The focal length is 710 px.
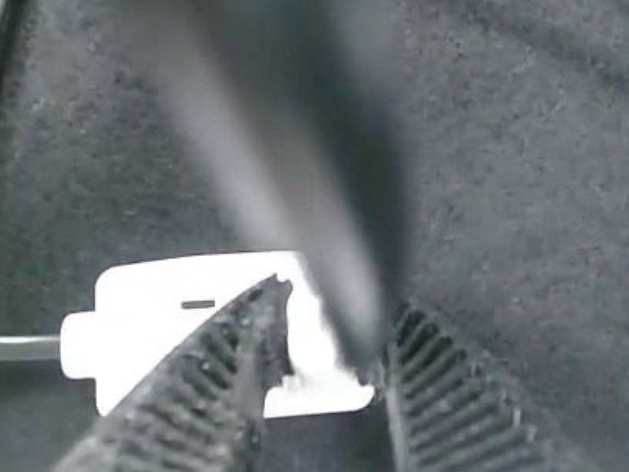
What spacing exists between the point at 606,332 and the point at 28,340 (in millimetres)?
117

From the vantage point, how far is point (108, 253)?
147 mm

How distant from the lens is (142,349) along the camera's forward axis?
0.444 feet

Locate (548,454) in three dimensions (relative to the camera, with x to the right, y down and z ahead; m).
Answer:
(0.029, 0.027, 0.088)

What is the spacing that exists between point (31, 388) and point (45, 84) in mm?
61

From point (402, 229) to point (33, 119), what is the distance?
0.08 metres

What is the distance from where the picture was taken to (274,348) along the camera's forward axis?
0.384 ft

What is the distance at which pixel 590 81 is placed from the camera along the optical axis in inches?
5.86

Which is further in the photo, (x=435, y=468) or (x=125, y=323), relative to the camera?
(x=125, y=323)

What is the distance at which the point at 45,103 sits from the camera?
14.9 centimetres

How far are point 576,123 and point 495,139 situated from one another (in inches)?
0.72

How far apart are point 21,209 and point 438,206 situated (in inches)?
3.34

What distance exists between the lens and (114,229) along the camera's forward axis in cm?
14.8

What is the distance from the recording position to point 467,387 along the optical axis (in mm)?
102

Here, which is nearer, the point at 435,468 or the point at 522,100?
the point at 435,468

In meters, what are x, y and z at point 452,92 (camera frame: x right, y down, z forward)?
(0.029, -0.031, 0.149)

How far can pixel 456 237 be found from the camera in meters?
0.15

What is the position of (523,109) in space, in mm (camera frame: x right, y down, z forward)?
(45, -27, 148)

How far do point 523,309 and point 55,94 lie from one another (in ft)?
0.35

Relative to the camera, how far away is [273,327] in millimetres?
117
